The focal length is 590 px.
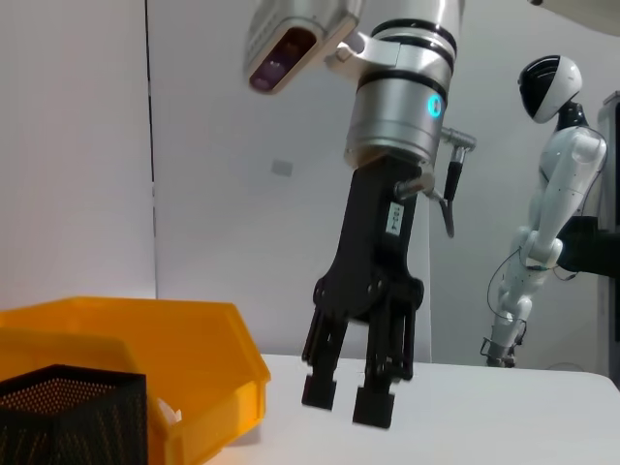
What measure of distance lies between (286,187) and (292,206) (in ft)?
0.095

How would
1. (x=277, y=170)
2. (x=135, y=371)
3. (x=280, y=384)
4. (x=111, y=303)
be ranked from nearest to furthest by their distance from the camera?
(x=135, y=371), (x=111, y=303), (x=280, y=384), (x=277, y=170)

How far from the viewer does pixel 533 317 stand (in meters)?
2.402

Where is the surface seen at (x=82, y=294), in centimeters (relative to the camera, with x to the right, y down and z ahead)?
(-26.7, 7.2, 72.1)

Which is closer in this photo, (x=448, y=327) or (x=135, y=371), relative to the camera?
(x=135, y=371)

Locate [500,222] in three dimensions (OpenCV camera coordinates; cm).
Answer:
(82.7, -5.3, 248.8)

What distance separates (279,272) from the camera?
0.843 metres

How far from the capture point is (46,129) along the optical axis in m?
0.662

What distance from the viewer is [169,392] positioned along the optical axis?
0.531 m

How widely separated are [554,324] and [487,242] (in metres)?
0.413

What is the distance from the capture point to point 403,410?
0.585 meters

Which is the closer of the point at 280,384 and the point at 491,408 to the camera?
the point at 491,408

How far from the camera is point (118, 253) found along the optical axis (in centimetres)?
79.5

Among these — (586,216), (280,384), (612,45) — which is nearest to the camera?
(280,384)

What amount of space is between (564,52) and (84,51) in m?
2.178

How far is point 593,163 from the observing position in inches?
67.09

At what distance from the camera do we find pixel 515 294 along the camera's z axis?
176.8cm

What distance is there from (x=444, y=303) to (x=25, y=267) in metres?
2.130

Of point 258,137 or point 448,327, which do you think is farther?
point 448,327

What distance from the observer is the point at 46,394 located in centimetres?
36.5

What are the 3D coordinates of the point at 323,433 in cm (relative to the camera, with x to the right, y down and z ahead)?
(1.8, 17.8, 53.0)

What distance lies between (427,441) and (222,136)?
20.53 inches

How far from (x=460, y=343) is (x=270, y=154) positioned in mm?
1934
